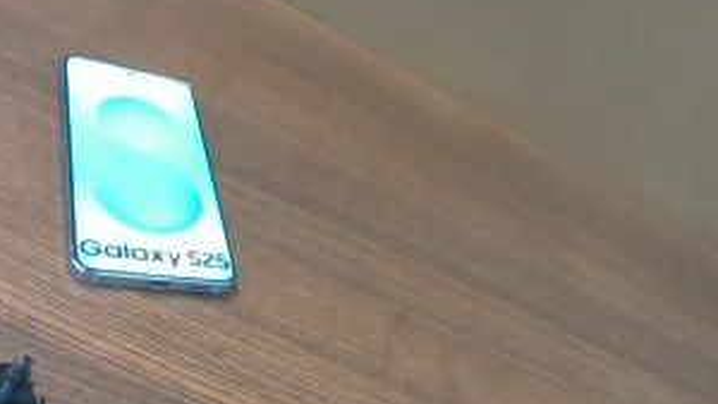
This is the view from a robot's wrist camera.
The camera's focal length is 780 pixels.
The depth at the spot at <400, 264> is 429 millimeters.
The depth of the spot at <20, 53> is 398 millimeters.
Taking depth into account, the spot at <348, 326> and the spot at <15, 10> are 245 millimeters apart.
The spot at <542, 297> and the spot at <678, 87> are 252 millimeters apart.
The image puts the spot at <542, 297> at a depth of 475 millimeters.
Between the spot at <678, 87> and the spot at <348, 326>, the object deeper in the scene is the spot at <678, 87>.
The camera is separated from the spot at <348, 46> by 600 millimeters.
